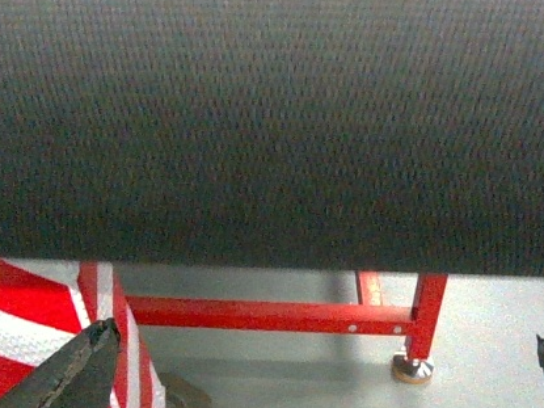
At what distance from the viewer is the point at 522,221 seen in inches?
4.54

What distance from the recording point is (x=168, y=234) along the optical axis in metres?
0.125

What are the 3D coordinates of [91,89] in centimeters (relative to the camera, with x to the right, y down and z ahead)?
(-3.8, -2.4, 11.2)

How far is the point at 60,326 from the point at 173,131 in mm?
527

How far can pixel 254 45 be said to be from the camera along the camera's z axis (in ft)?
0.358

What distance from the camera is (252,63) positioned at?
109 mm

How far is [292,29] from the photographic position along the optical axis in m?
0.109

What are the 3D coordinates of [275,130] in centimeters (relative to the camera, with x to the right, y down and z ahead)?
(0.1, -1.5, 11.1)

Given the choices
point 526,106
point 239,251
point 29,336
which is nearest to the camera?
point 526,106

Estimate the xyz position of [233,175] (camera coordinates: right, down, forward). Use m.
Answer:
(-0.008, -0.006, 0.116)

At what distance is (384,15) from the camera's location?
108 mm

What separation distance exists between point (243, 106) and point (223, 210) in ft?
0.080

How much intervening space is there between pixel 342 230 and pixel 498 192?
35 millimetres

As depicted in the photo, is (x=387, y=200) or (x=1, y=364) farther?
(x=1, y=364)

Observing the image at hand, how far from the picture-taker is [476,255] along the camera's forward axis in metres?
0.122

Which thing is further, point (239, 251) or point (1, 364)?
point (1, 364)

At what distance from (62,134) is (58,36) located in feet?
0.068

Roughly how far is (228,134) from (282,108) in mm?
13

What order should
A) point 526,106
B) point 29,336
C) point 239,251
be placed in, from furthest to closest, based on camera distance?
point 29,336 > point 239,251 > point 526,106

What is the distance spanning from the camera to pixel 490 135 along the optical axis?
0.109 m

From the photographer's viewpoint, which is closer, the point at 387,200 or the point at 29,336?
the point at 387,200

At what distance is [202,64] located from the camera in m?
0.110
